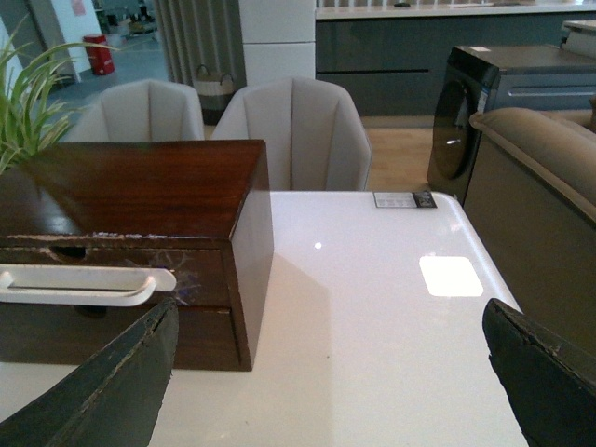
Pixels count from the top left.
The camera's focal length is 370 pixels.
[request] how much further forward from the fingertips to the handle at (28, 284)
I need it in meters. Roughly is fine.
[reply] 0.22
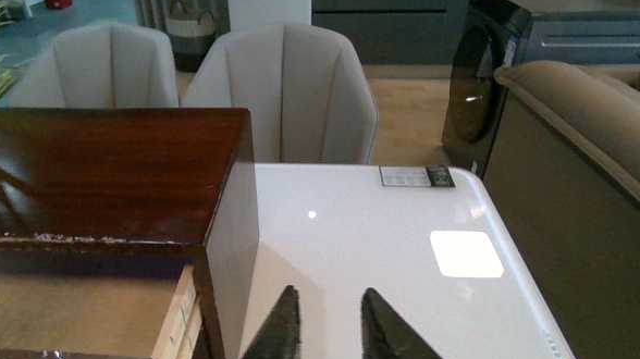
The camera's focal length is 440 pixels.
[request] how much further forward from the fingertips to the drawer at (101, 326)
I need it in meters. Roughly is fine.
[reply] 0.19
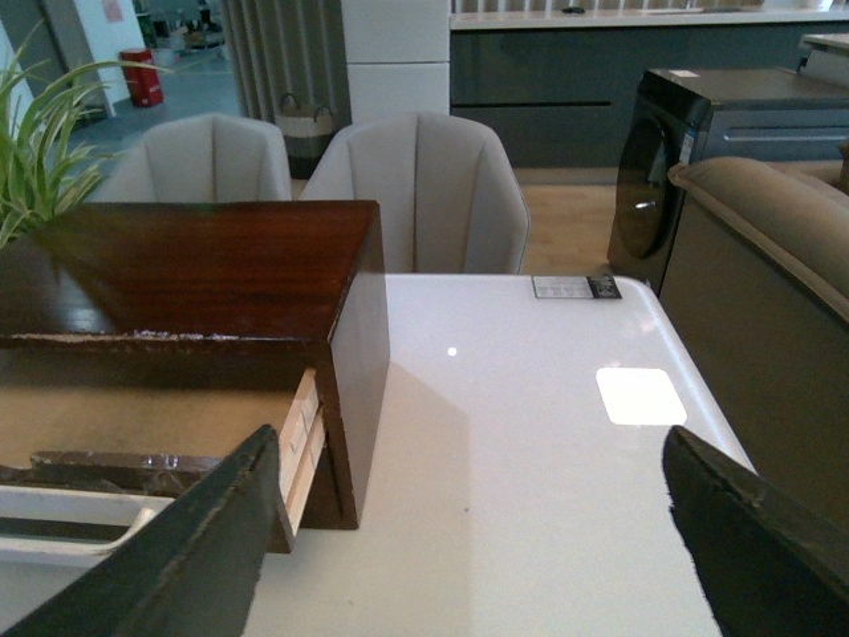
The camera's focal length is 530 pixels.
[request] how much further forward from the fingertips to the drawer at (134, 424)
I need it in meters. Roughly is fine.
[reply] 0.24
